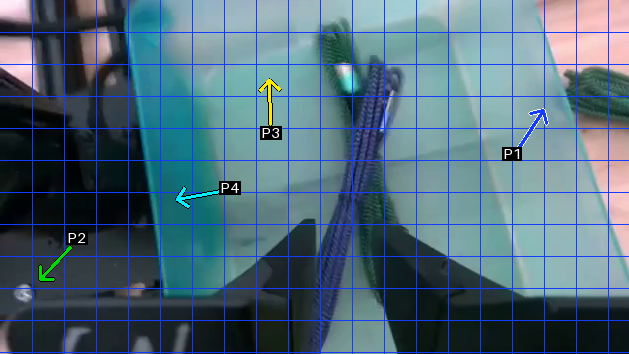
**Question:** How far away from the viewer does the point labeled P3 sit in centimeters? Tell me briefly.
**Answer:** Looks like 21.8 cm.

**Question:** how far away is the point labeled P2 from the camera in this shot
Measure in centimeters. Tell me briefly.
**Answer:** Somewhere near 19.2 cm.

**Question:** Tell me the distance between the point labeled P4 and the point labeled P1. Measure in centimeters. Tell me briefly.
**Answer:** 22.3 cm or so.

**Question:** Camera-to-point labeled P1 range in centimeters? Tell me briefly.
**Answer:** Its depth is about 19.6 cm.

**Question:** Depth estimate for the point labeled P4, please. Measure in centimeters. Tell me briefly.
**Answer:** About 17.1 cm.

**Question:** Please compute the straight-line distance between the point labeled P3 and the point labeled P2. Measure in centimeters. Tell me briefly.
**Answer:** It comes to 18.9 cm.

